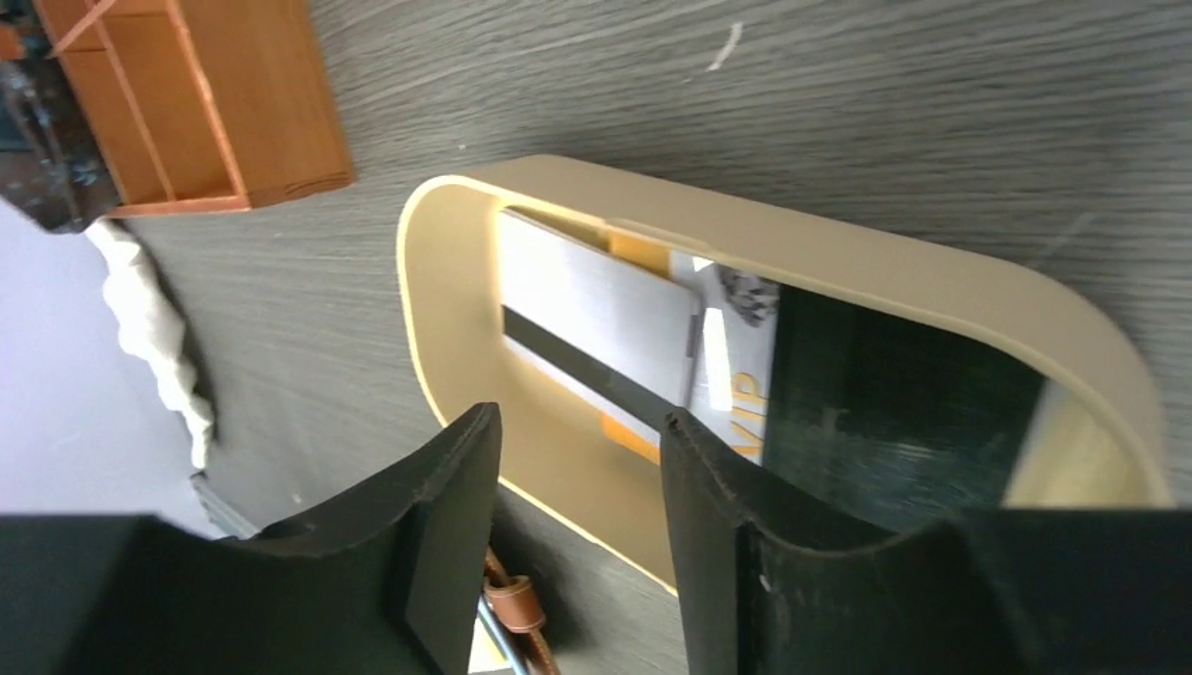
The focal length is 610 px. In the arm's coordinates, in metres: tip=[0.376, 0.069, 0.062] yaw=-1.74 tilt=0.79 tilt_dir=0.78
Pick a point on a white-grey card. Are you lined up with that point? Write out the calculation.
White-grey card: pixel (623, 312)
Going straight down, the gripper lands at: (654, 367)
Error right in the image ≈ -0.012 m
Error up in the image ≈ 0.014 m
Image right, in the arm's axes = (cos(yaw), sin(yaw)) = (cos(-1.74), sin(-1.74)) = (-0.168, -0.986)
Image up, in the arm's axes = (-sin(yaw), cos(yaw)) = (0.986, -0.168)
Move = error right · image right + error up · image up = -0.012 · (-0.168, -0.986) + 0.014 · (0.986, -0.168) = (0.016, 0.009) m
Goal = tip + move = (0.376, 0.069) + (0.016, 0.009) = (0.392, 0.078) m
Length of the move = √(0.016² + 0.009²) = 0.018 m
Lined up (within 0.02 m)? 0.018 < 0.02, so yes
